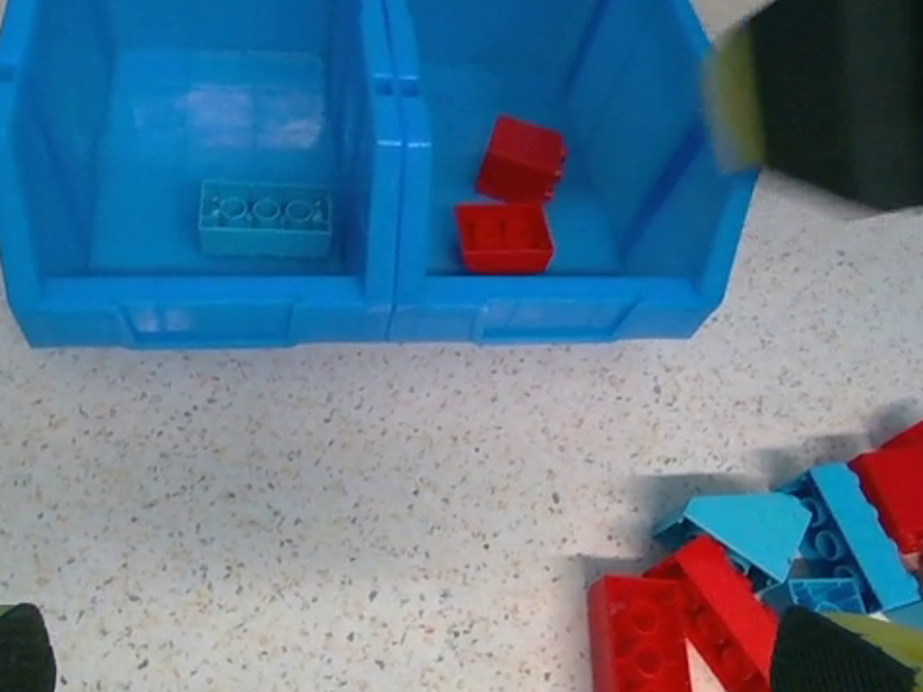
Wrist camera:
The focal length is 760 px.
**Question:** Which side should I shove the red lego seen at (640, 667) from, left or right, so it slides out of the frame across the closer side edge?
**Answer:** left

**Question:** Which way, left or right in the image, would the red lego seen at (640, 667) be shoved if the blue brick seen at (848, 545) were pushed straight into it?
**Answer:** left

